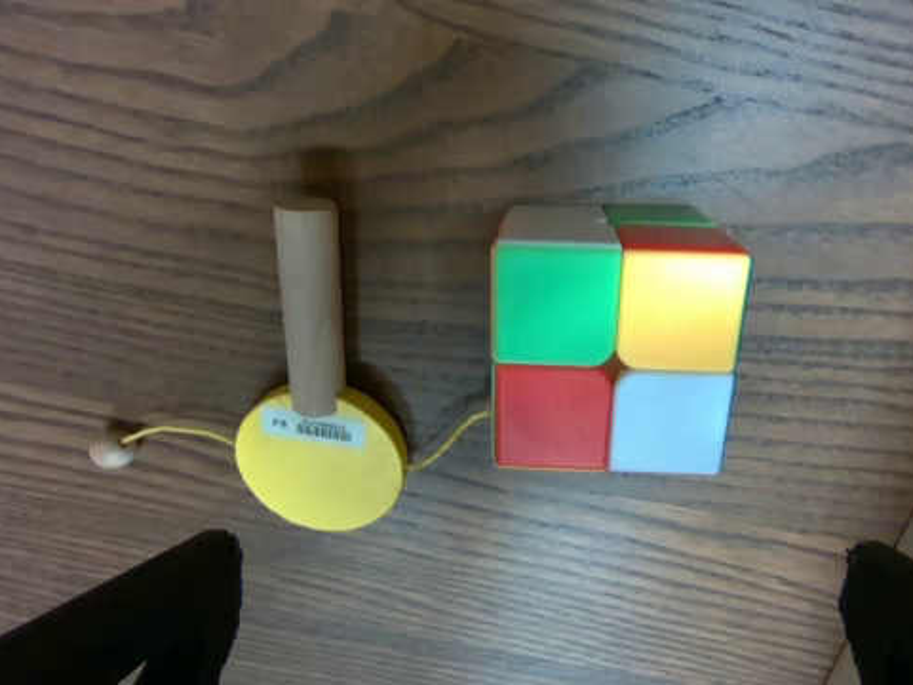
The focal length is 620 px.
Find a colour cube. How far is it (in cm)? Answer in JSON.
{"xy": [622, 276], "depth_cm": 11.8}
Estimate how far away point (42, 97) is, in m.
0.156
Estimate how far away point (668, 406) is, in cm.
12.7
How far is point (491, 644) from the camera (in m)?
0.218
